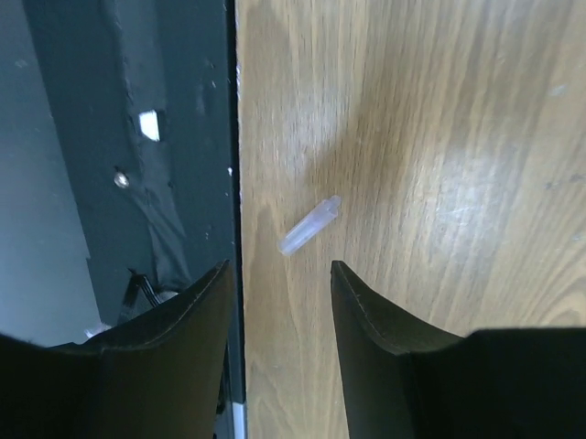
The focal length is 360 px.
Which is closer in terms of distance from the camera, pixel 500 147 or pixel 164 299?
pixel 500 147

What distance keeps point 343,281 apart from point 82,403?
8.0 centimetres

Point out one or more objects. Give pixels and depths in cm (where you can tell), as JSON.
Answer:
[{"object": "small clear cap", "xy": [310, 224]}, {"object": "dark rail", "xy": [184, 137], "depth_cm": 20.8}]

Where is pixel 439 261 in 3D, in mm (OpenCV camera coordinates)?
(79, 22, 196)

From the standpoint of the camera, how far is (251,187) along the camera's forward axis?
0.687 feet

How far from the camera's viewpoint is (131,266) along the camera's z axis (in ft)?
0.86

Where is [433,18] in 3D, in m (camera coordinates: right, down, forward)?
(0.058, -0.086, 0.150)

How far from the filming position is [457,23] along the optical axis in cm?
14.8

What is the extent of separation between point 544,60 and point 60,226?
0.31 m

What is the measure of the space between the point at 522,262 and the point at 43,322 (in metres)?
0.39

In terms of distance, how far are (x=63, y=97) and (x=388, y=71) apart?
0.633 ft

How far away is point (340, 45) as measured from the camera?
0.540 ft

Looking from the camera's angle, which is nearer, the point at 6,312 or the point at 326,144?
the point at 326,144

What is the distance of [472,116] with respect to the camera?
0.530 feet

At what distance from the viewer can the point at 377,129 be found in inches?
6.92

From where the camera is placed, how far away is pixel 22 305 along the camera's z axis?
329mm

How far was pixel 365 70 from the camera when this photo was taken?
0.17 meters

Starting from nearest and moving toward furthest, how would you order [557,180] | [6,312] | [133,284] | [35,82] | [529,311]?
[557,180], [529,311], [35,82], [133,284], [6,312]
